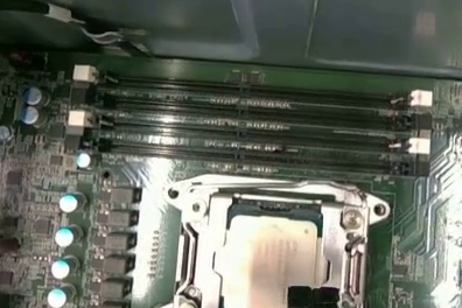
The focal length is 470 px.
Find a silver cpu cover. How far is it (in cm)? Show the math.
Location: (258, 238)
Edge pixels: (178, 254), (364, 270)
Size in the image = √((364 − 178)² + (270 − 254)²) = 187 px
Real size ≈ 8.2 cm
Depth = focal length × real size ÷ size in the image = 470 × 8.2 ÷ 187 = 20.6 cm
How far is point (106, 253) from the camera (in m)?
0.208
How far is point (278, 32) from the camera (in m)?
0.177
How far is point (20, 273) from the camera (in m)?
0.208
